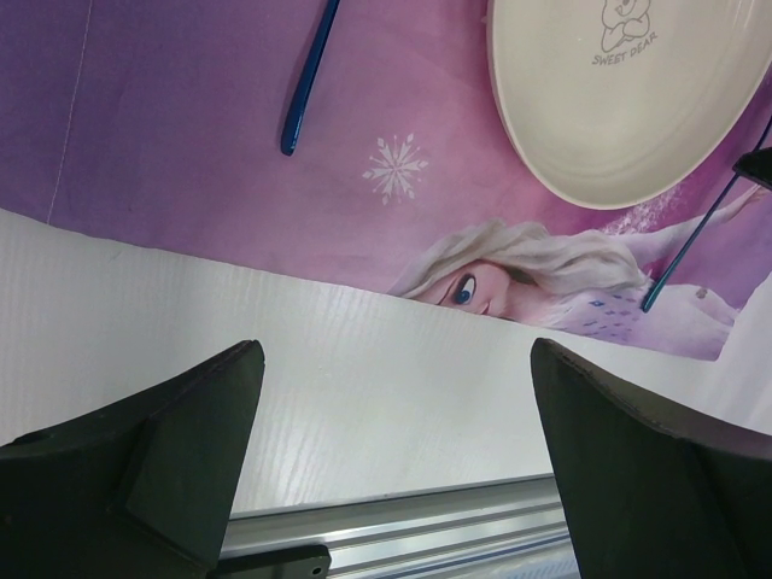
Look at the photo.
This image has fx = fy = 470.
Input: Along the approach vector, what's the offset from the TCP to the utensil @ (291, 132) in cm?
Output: approximately 10.0 cm
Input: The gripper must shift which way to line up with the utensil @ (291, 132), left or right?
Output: left
